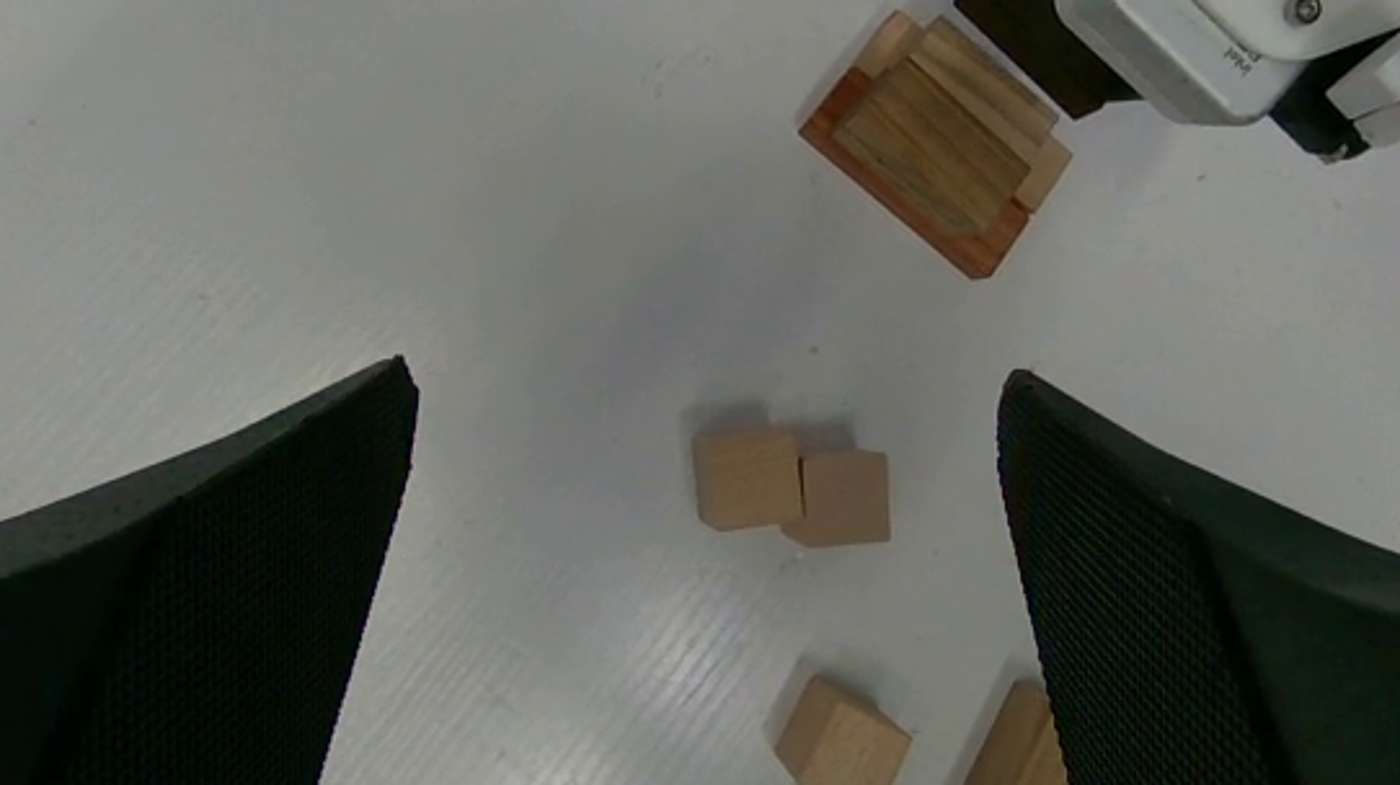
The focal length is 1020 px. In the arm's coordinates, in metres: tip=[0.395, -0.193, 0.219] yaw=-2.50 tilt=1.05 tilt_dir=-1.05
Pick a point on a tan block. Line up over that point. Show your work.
Tan block: at (843, 750)
Where the gripper would land: (599, 404)
Error right in the picture ≈ 0.080 m
Error up in the picture ≈ -0.111 m
Picture right, in the arm's axes = (cos(yaw), sin(yaw)) = (cos(-2.50), sin(-2.50)) = (-0.801, -0.598)
Picture up, in the arm's axes = (-sin(yaw), cos(yaw)) = (0.598, -0.801)
Move = error right × picture right + error up × picture up = 0.080 × (-0.801, -0.598) + (-0.111) × (0.598, -0.801) = (-0.130, 0.041) m
Target = tip + move = (0.395, -0.193) + (-0.130, 0.041) = (0.265, -0.152) m
Distance to move = √((-0.130)² + 0.041²) = 0.136 m
Lined up before moving (within 0.02 m)? 0.136 ≥ 0.02, so no
